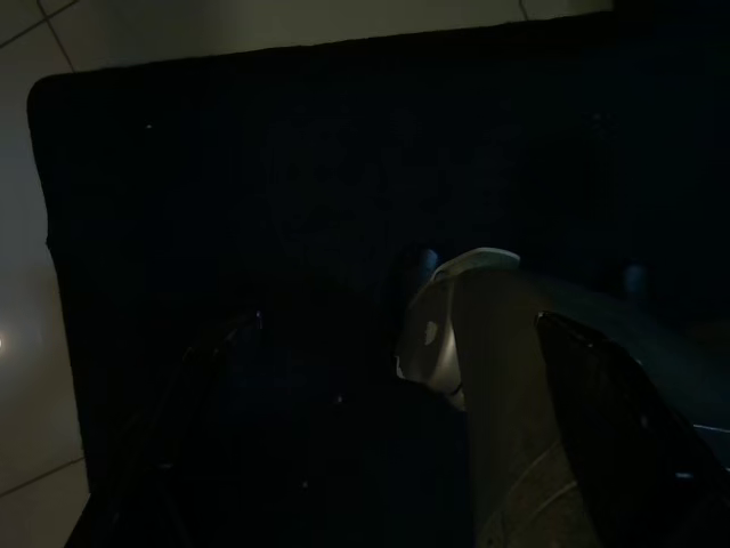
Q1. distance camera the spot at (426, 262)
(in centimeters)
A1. 58.7 centimeters

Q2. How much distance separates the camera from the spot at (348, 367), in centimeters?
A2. 62.0 centimeters

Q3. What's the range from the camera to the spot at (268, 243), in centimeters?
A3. 59.4 centimeters

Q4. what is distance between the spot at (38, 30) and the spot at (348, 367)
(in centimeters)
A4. 59.0 centimeters

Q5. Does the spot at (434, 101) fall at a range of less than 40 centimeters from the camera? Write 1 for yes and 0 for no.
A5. 0

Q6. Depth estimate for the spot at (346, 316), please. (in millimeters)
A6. 612 millimeters

